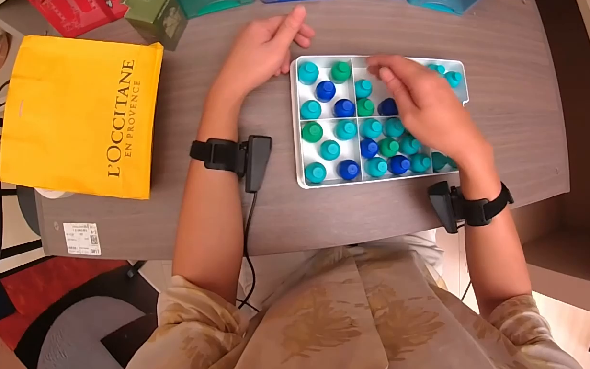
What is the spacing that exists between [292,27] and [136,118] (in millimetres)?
217

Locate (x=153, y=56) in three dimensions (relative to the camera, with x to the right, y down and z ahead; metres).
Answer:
(-0.183, -0.149, 0.309)

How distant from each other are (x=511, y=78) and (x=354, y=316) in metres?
0.486

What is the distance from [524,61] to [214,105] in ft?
1.849

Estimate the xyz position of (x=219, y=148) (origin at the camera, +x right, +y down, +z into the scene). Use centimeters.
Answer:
(-8.9, -4.0, 33.5)

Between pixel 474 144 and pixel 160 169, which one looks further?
pixel 160 169

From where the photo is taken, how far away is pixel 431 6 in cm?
38.4

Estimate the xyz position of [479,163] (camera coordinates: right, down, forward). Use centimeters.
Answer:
(19.9, -1.9, 27.5)

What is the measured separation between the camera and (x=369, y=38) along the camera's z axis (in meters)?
0.391

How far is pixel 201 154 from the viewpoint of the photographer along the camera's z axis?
332mm

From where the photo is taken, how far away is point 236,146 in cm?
35.2

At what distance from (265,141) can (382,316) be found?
24.3 centimetres

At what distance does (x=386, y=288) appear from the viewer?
1.117 ft

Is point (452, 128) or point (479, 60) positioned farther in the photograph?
point (479, 60)

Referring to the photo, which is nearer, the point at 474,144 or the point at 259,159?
the point at 474,144

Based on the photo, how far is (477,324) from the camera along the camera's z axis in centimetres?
27.3

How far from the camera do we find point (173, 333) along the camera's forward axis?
0.245 m

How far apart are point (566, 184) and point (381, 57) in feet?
1.703

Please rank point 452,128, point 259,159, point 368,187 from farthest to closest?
point 368,187, point 259,159, point 452,128

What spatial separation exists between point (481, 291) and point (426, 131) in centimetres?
25.3

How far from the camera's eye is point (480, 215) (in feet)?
0.957

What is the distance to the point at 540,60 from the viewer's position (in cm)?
40.7

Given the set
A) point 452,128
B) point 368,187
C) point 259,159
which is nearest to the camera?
point 452,128
